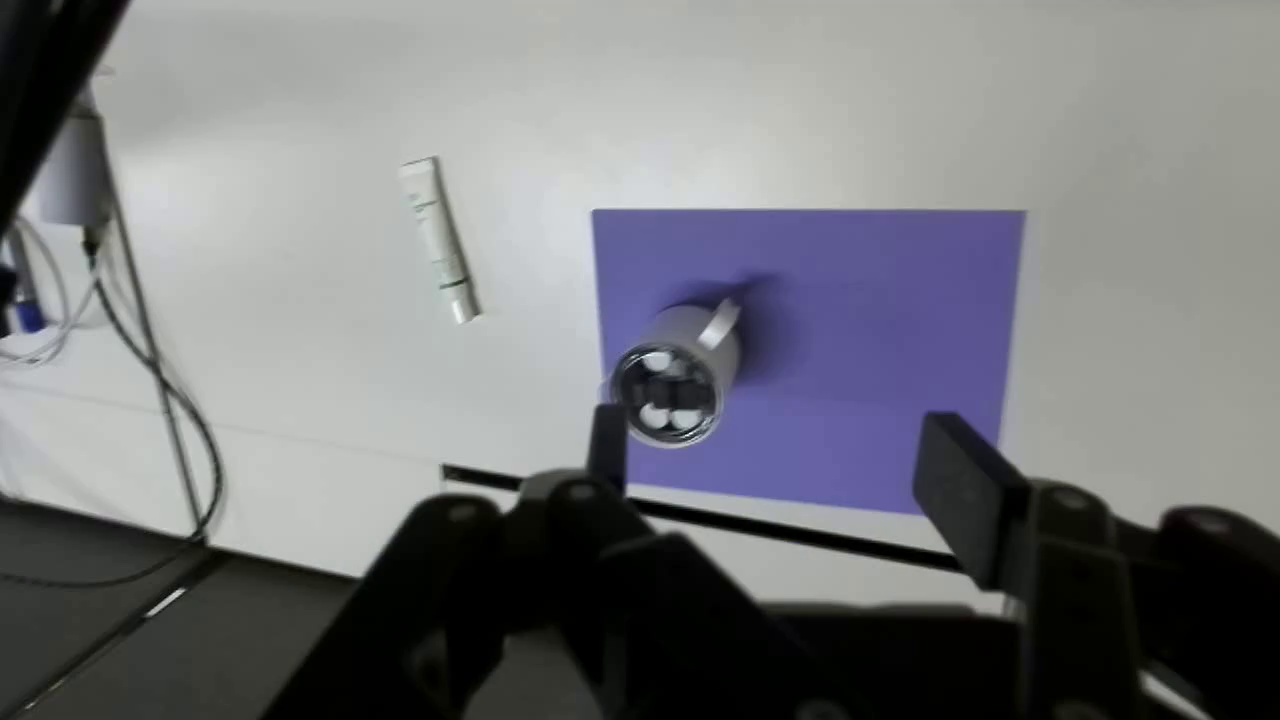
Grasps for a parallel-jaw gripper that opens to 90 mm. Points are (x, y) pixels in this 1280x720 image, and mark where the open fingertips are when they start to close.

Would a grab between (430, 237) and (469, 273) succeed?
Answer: No

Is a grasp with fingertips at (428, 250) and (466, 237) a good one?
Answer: Yes

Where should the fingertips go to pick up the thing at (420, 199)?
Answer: [[407, 225], [467, 200]]

